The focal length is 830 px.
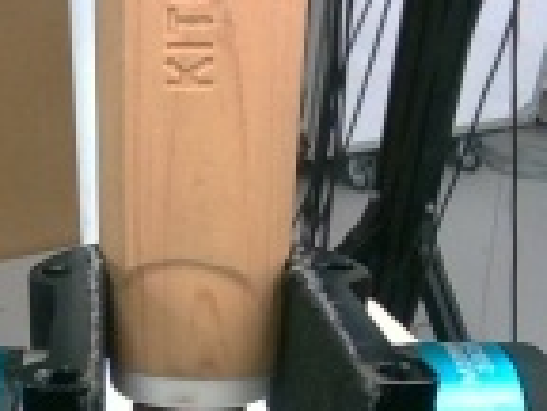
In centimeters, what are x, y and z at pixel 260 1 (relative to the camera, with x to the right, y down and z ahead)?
(-0.2, -2.3, 9.6)

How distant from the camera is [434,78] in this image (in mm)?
1324

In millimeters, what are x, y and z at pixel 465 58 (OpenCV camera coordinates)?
(275, -213, 1330)

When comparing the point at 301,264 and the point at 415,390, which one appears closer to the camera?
the point at 415,390

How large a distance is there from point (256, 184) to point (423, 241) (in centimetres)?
137.8

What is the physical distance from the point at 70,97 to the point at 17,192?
9.79 inches

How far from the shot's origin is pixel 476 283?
6.457ft

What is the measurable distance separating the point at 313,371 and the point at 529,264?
6.719ft

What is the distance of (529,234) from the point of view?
218.6 centimetres

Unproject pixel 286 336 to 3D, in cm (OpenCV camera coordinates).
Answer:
(0.1, 1.7, 10.7)

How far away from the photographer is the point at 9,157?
5.825 feet

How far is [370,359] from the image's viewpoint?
0.082m

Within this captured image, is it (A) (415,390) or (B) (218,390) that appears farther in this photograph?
(B) (218,390)

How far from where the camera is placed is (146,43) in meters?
0.095

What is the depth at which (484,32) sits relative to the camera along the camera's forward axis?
2193mm

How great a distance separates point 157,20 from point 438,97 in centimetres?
128.2

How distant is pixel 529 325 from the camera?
1.842 m

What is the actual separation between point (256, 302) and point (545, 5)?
2.368m

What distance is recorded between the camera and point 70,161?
185.1 cm
